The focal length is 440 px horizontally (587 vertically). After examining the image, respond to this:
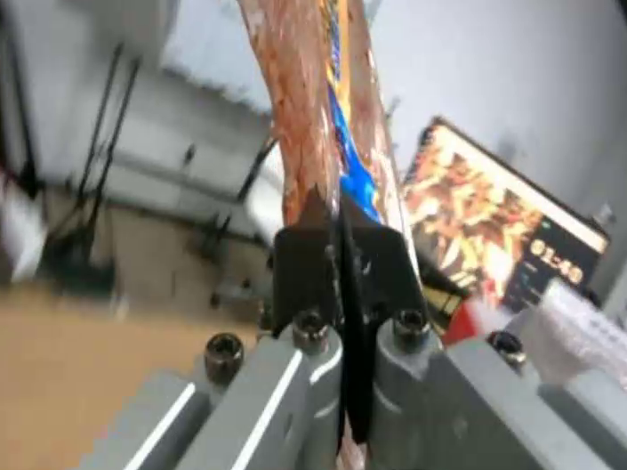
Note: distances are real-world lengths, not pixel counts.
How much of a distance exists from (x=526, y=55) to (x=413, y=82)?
4.493 ft

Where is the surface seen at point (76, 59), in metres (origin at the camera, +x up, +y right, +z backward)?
(0.770, -1.382, -2.416)

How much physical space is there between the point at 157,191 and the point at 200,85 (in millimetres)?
653

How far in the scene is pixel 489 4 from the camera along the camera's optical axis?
3.853m

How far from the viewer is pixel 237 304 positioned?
2.759m

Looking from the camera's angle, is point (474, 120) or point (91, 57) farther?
point (474, 120)

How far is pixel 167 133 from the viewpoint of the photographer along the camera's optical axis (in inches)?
114.05

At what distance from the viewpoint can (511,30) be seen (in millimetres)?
4096

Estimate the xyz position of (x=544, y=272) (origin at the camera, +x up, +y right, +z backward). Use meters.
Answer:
(-0.091, 0.748, -1.434)

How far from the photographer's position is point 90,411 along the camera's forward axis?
0.508 m

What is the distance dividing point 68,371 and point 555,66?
4.938 metres

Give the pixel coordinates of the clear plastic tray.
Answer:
(315, 58)

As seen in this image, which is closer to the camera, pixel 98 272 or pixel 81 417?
pixel 81 417

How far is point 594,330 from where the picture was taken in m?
0.582

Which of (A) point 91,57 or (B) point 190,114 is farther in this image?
(B) point 190,114

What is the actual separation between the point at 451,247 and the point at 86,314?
3.963 ft

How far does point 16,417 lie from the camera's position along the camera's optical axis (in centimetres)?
45.2

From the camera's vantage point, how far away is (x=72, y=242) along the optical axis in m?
2.013
